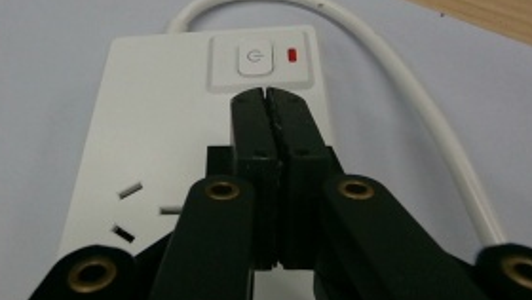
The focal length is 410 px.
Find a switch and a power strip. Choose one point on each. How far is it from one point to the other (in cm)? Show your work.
Switch: at (255, 63), depth: about 15.3 cm
Power strip: at (175, 75), depth: about 15.7 cm
Gap across the image: about 3.0 cm
Depth gap = 15.7 - 15.3 = 0.4 cm
Distance = sqrt(gap across the image^2 + depth gap^2) = sqrt(3.0^2 + 0.4^2) = 3.0 cm
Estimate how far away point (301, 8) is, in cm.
20.5
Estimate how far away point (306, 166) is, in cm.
7.5
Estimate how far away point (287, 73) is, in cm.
15.0
